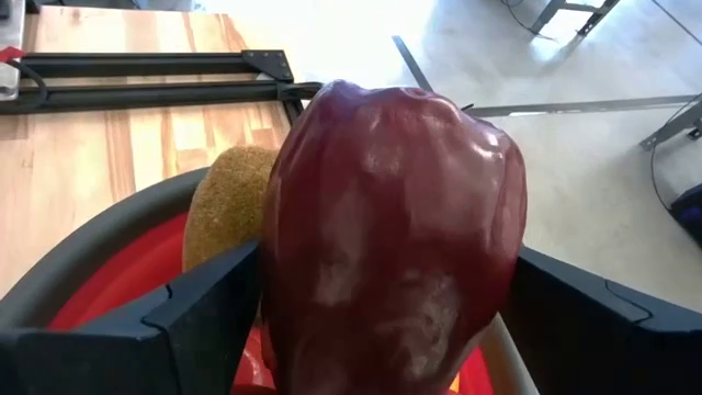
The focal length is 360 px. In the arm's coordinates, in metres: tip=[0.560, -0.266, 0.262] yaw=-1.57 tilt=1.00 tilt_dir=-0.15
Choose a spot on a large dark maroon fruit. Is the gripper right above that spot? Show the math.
Large dark maroon fruit: at (396, 219)
Spot straight below the gripper: (383, 256)
Gap right in the image ≈ -0.008 m (measured in the arm's xy plane; from this camera angle, the point appears right of the landing spot)
Gap up in the image ≈ -0.008 m (measured in the arm's xy plane; from this camera angle, the point appears above the landing spot)
Image right, in the arm's axes = (cos(yaw), sin(yaw)) = (cos(-1.57), sin(-1.57)) = (0.001, -1.000)
Image up, in the arm's axes = (-sin(yaw), cos(yaw)) = (1.000, 0.001)
Move = gap right × image right + gap up × image up = -0.008 × (0.001, -1.000) + (-0.008) × (1.000, 0.001) = (-0.008, 0.008) m
New position = tip + move = (0.560, -0.266) + (-0.008, 0.008) = (0.552, -0.258) m
Distance to move = √((-0.008)² + 0.008²) = 0.011 m
Lined up (within 0.02 m)? 0.011 < 0.02, so yes
